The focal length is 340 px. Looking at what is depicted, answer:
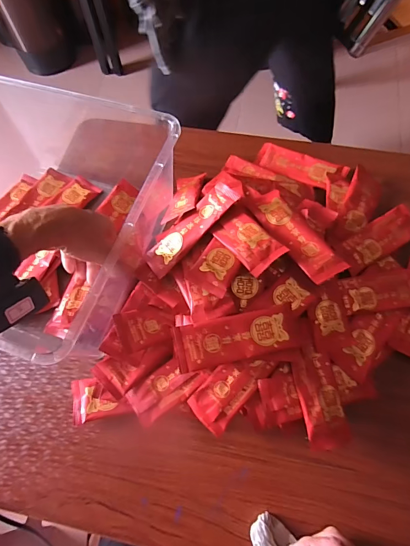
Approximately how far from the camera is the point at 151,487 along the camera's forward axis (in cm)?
36.5

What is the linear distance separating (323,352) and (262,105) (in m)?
1.16

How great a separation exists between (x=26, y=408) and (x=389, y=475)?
415 millimetres

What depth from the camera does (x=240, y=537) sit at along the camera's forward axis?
13.58 inches

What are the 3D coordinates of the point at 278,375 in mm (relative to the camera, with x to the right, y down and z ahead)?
(80, 112, 369)

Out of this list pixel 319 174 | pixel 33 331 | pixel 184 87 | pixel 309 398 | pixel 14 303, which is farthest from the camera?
pixel 184 87

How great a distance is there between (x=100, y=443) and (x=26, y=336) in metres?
0.17

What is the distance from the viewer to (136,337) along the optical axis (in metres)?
0.39

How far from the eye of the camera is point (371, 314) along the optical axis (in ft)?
1.33

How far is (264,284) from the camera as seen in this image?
0.39 m

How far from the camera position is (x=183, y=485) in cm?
36.5

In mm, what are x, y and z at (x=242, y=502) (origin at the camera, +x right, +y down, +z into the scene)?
(39, 244, 358)

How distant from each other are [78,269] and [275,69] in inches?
32.20

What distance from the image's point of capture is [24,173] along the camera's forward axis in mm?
533

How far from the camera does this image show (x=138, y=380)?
383 millimetres

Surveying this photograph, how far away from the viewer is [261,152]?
20.93 inches

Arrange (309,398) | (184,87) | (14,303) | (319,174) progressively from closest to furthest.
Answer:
1. (14,303)
2. (309,398)
3. (319,174)
4. (184,87)

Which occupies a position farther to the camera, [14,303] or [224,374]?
[224,374]

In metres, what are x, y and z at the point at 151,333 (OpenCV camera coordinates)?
(-0.062, 0.070, 0.393)

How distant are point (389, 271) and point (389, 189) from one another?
160mm

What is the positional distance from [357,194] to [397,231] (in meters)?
0.07

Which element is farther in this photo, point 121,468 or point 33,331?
point 33,331

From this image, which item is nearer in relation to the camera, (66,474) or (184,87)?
(66,474)
